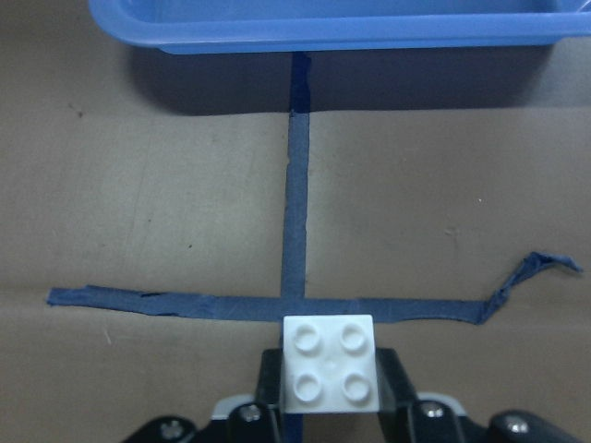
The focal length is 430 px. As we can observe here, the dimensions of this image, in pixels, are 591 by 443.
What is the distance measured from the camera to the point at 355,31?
18.8 centimetres

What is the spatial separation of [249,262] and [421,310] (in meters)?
0.07

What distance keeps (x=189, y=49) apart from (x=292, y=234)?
4.38 inches

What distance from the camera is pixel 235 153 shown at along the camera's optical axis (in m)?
0.20

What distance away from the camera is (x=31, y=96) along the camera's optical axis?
0.728 feet

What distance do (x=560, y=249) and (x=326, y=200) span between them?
0.10 m

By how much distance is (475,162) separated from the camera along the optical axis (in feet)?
0.66

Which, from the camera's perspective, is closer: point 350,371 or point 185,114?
point 350,371

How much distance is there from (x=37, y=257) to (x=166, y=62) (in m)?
0.12

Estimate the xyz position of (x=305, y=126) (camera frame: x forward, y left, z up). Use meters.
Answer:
(0.209, -0.002, 0.045)

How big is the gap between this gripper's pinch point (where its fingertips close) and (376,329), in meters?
0.03

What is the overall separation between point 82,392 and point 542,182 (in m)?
0.21

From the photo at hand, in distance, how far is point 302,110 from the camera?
213mm

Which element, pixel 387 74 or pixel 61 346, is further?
pixel 387 74

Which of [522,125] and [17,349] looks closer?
[17,349]

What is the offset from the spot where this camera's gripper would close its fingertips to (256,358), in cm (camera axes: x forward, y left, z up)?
(0.9, 2.9, 0.5)

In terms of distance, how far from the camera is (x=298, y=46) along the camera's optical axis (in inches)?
7.57

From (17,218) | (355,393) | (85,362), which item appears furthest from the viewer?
(17,218)

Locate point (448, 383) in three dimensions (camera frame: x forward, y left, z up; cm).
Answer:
(16.3, -5.6, -6.3)

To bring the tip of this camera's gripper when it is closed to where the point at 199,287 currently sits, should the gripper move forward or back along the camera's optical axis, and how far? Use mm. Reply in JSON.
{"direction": "forward", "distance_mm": 21}

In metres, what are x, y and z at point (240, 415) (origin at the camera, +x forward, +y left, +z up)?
(0.107, 0.015, -0.050)

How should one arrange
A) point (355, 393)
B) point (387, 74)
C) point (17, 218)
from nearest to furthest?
point (355, 393) → point (17, 218) → point (387, 74)

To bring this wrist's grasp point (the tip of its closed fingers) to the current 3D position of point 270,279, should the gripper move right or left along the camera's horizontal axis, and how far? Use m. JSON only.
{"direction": "left", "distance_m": 0.024}

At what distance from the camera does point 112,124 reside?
0.700 ft

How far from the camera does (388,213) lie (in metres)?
0.19

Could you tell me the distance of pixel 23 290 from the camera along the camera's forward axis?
0.597ft

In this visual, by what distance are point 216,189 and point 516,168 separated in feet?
0.46
